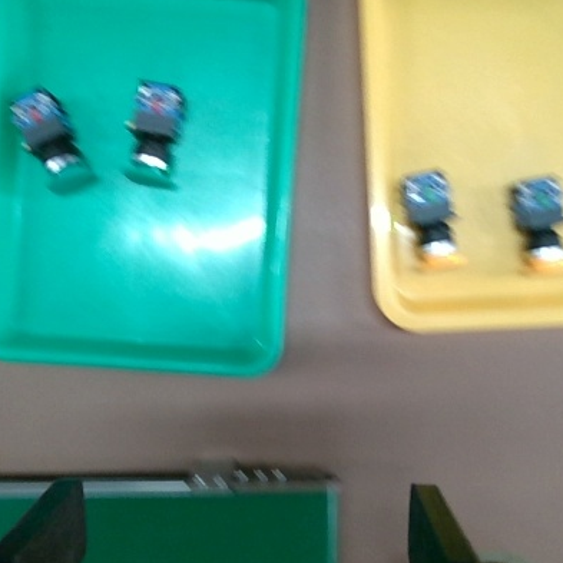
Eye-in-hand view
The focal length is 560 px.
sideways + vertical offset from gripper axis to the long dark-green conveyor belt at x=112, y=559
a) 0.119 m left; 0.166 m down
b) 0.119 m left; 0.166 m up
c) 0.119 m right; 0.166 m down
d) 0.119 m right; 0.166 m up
a
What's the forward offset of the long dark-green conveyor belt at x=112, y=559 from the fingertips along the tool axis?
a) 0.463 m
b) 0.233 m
b
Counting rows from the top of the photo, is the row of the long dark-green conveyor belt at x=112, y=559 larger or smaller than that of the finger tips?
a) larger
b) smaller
a
